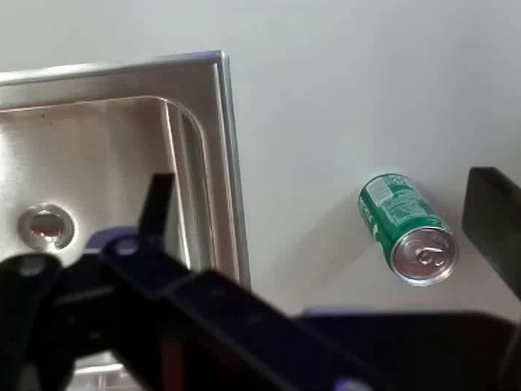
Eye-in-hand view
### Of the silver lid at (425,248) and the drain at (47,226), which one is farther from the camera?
The drain lies farther out.

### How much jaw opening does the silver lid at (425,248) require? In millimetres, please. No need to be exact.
I'd say 52 millimeters.

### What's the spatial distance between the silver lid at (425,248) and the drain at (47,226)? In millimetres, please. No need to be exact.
Roughly 411 millimeters.

